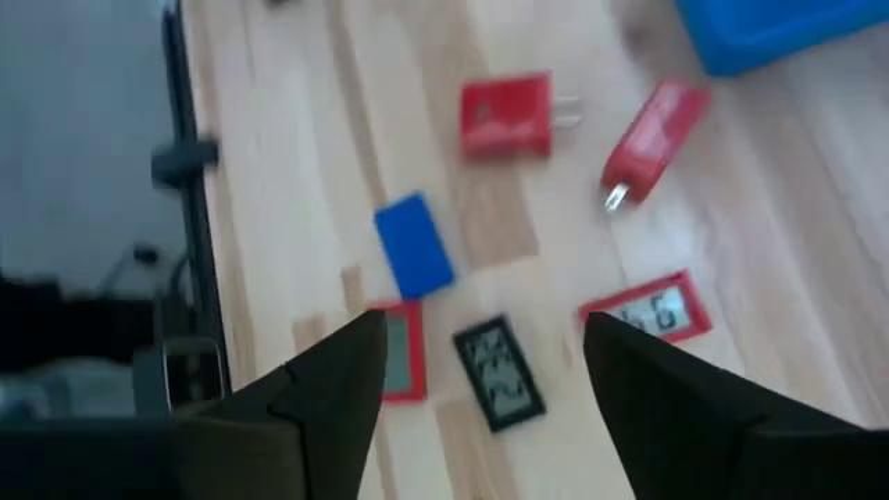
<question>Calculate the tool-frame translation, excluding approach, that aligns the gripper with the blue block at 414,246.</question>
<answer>Move 3.0 cm to the left and 4.0 cm down.</answer>
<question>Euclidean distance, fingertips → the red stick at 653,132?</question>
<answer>Approximately 17.5 cm.</answer>
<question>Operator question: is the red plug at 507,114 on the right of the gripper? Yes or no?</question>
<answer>yes</answer>
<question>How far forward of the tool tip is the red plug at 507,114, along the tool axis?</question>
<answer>Looks like 18.8 cm.</answer>
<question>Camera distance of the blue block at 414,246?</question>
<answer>Depth: 28.3 cm.</answer>
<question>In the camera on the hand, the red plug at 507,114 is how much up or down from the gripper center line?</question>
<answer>About 3.8 cm up.</answer>
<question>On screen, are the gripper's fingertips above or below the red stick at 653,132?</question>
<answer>In the picture, the gripper's fingertips are below the red stick at 653,132.</answer>
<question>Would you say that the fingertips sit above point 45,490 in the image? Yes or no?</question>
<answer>Yes.</answer>
